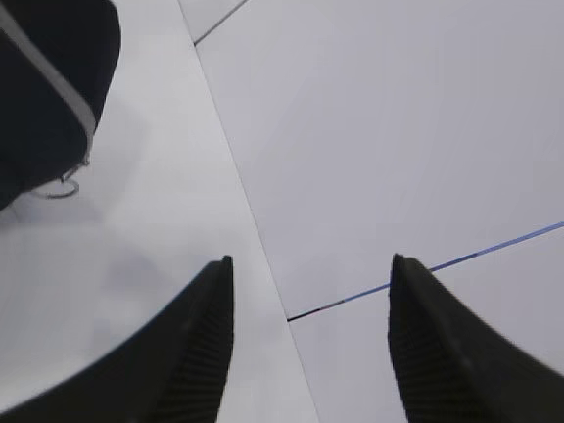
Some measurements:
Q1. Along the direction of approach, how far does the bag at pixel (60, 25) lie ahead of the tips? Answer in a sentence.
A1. It's 149 mm.

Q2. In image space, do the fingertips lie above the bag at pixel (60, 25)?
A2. No.

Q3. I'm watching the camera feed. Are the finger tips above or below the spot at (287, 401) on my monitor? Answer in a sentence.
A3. The finger tips appear above the spot at (287, 401) in the image.

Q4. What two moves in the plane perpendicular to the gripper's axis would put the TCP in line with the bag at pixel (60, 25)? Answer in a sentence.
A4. Move 118 mm left and 48 mm up.

